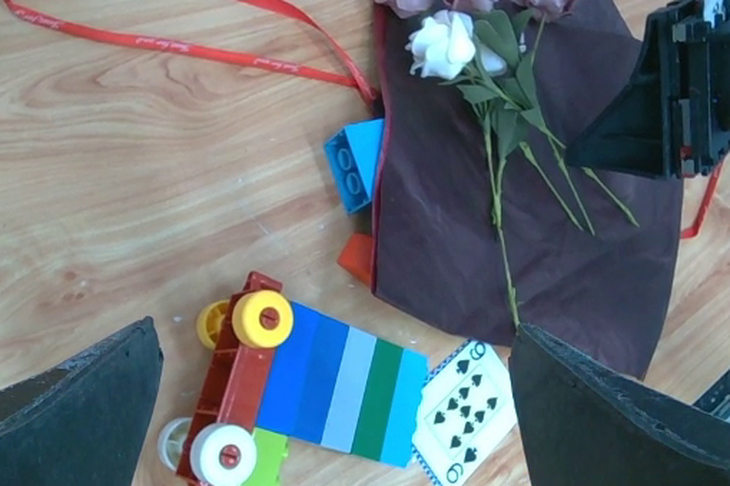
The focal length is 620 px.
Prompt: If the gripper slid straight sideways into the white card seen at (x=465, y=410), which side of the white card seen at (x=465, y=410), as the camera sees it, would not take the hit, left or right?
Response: Right

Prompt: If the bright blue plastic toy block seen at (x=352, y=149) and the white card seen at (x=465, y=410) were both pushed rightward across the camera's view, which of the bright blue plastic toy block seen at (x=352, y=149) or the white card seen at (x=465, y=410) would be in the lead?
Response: The white card

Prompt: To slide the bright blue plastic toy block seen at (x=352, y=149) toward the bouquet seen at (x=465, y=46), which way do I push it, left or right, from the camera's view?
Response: Right

